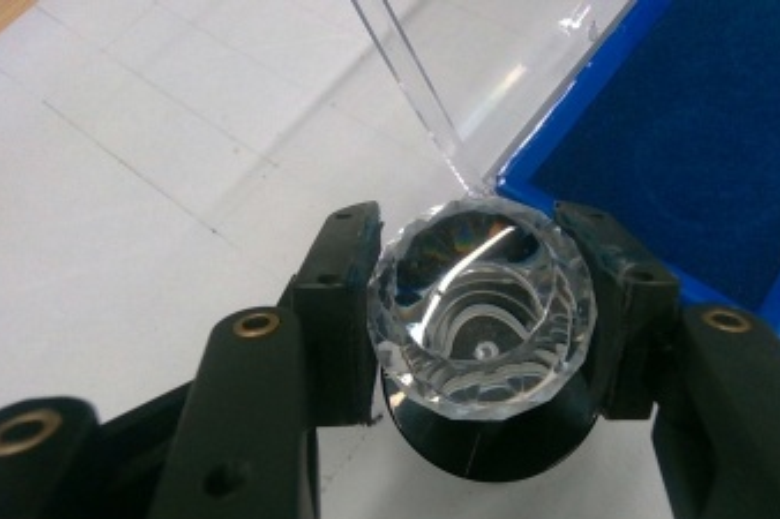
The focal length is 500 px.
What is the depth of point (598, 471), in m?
0.125
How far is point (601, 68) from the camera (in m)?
0.149
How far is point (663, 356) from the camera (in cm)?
8.4
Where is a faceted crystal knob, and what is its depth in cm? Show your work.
Location: (483, 310)
Endpoints: (482, 199), (482, 418)
Span in the image = 418 - 199 = 219 px
Physical span: about 4.1 cm
Depth = focal length * physical span / span in the image = 500 * 4.1 / 219 = 9.4 cm
